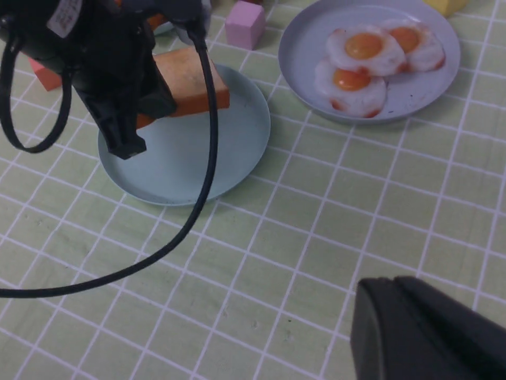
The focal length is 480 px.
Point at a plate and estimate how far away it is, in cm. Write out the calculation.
Position in the image: (416, 88)
Edges: (279, 62), (459, 62)
Apparent size = 459 - 279 = 180 px
Actual size ≈ 18.5 cm
Depth = focal length · actual size / apparent size = 480 · 18.5 / 180 = 49.3 cm
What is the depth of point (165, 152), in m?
0.519
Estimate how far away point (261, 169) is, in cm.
49.2
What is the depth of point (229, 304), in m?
0.431
